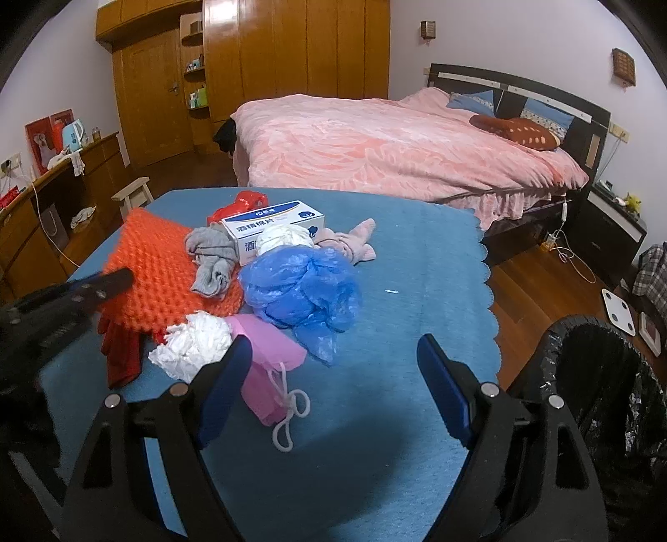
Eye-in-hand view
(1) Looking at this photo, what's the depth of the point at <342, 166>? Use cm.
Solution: 54.4
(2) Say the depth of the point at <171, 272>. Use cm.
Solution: 18.7
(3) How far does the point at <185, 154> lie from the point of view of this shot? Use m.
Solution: 2.638
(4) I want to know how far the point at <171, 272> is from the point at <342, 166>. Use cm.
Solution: 45.8
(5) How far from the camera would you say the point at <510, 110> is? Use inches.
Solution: 53.8
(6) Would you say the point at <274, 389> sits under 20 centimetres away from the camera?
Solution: yep
